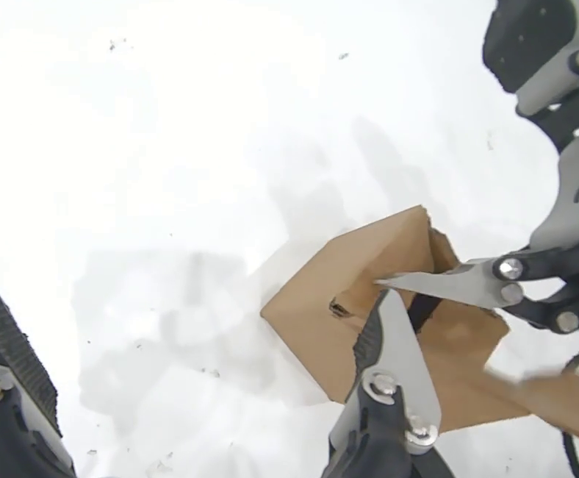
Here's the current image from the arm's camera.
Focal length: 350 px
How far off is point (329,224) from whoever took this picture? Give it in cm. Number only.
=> 26.9
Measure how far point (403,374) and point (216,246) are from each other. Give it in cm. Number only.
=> 15.3
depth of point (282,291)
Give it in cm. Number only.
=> 23.5
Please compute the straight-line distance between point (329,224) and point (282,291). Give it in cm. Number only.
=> 6.4
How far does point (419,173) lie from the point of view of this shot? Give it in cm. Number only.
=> 32.0
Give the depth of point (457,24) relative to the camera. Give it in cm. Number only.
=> 38.3
